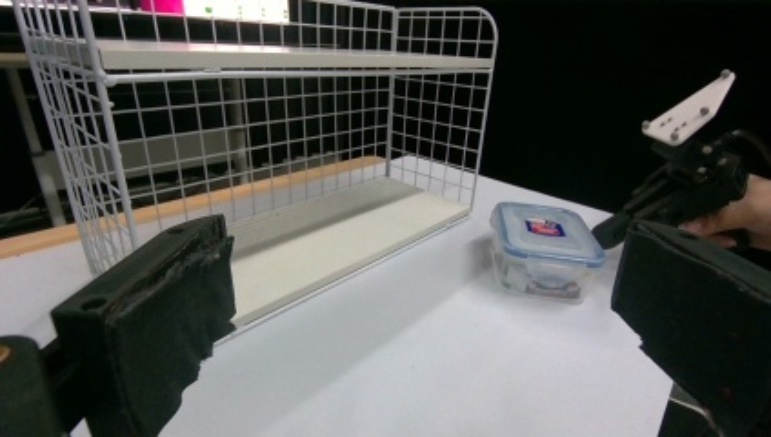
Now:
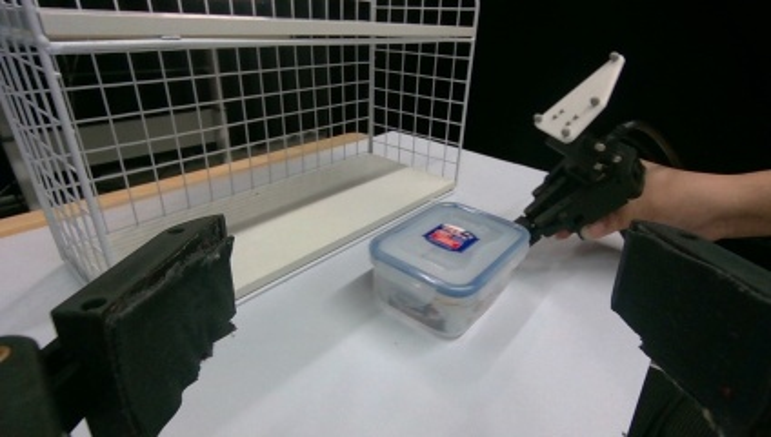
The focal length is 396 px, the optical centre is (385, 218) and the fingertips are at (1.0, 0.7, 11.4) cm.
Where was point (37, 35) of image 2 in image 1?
[96, 69]
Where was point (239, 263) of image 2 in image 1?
[258, 283]
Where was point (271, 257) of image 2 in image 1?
[290, 278]
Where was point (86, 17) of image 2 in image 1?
[139, 53]
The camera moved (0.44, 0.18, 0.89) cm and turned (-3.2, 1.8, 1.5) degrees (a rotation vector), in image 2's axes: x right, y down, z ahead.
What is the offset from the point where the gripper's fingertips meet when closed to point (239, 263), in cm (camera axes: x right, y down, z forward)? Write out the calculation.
Match in image 1: (258, 283)
Lens distortion: small
Without the rotation = (258, 283) rotated by (3.2, -1.8, -1.5) degrees = (247, 264)
Parallax in x = 247 − 239 = 8 px, too small to triangulate
Estimated depth ≈ 33.5 cm
Right of the camera = (x − centre x) × depth ÷ focal length = (239 − 385) × 33.5 ÷ 396 = -12.4 cm
Down from the camera = (y − centre y) × depth ÷ focal length = (263 − 218) × 33.5 ÷ 396 = 3.8 cm
From the fingertips = (right, down, depth) − fingertips = (-12.4, 3.8, 33.5) − (1.0, 0.7, 11.4) = (-13.4, 3.1, 22.1) cm
Would closing now pinch that exact spot? no
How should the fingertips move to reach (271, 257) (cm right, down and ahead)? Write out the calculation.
Match in image 1: (290, 278)
Lens distortion: small
Without the rotation = (290, 278) rotated by (3.2, -1.8, -1.5) degrees = (279, 259)
Parallax in x = 279 − 271 = 8 px, too small to triangulate
Estimated depth ≈ 34.6 cm
Right of the camera = (x − centre x) × depth ÷ focal length = (271 − 385) × 34.6 ÷ 396 = -10.0 cm
Down from the camera = (y − centre y) × depth ÷ focal length = (257 − 218) × 34.6 ÷ 396 = 3.4 cm
From the fingertips = (right, down, depth) − fingertips = (-10.0, 3.4, 34.6) − (1.0, 0.7, 11.4) = (-11.0, 2.7, 23.2) cm
Would closing now pinch that exact spot? no
